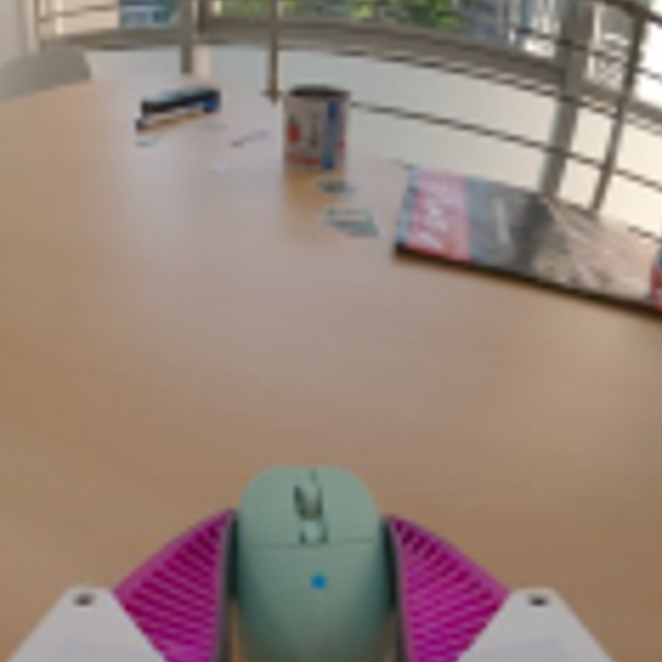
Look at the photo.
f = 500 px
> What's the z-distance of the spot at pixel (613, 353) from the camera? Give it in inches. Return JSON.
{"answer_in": 12.9}
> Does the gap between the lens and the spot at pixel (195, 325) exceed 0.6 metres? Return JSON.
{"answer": false}
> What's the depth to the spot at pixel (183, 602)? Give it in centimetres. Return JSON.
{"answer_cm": 9.7}
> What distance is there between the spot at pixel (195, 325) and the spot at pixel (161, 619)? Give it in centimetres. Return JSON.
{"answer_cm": 24.4}
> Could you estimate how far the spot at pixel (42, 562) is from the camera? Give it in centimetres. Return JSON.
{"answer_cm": 18.0}
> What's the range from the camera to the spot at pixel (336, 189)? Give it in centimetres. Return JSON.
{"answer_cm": 49.6}
